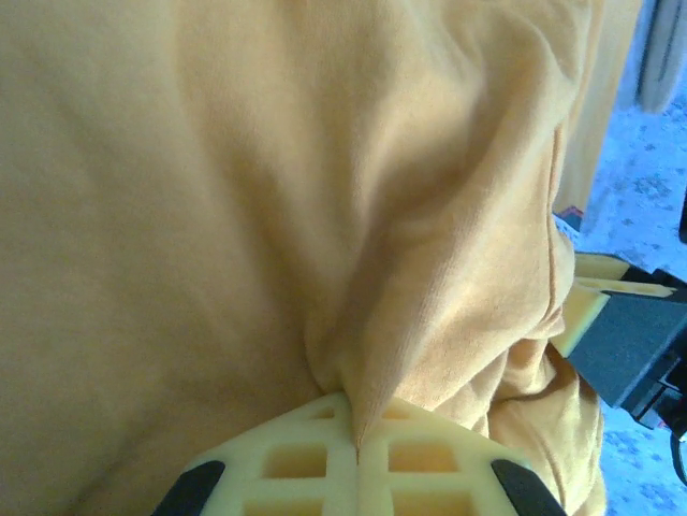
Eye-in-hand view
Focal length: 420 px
1. Find which of pixel <307, 446> and pixel <223, 411> lies farther from the camera.
Pixel <223, 411>.
2. What's the difference between how far pixel <614, 115> is and how far pixel <266, 255> is from the camera?
11.8 inches.
3. Say the depth of pixel <637, 364>.
7.5 inches.
4. How far into the scene is pixel <321, 141>, counting from the camera?
3.5 inches.
5. How much distance separates the camera from pixel <276, 65>?
3.2 inches.
6. What is the true 3D distance from pixel <276, 65> to pixel <321, 141>?
0.7 inches.
